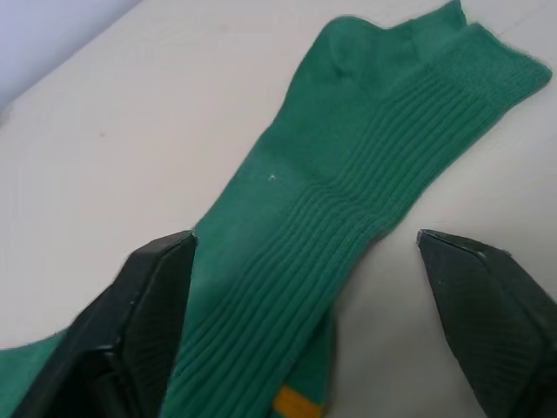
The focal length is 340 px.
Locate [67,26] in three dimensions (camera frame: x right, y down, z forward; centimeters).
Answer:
(-24.1, -19.7, 36.4)

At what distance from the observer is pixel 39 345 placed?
0.450ft

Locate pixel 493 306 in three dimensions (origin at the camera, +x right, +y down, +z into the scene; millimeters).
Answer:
(42, 20, 67)

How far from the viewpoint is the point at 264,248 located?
0.361 feet

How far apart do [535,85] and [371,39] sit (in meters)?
0.066

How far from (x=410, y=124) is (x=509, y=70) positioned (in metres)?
0.038

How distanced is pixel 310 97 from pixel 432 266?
0.285 feet

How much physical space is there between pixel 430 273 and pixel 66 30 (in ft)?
1.470

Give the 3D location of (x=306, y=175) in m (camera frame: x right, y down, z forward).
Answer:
(0.008, -0.011, 0.122)

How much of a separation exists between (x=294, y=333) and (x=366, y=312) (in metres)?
0.023

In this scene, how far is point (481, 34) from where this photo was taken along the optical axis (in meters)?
0.124

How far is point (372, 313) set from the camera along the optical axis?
0.097 meters

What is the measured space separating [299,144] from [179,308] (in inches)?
3.03

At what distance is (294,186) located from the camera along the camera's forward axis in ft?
0.397

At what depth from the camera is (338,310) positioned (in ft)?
0.319

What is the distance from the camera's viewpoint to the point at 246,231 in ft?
0.389

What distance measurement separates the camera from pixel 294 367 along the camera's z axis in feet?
0.293

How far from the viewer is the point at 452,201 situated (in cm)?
10.6
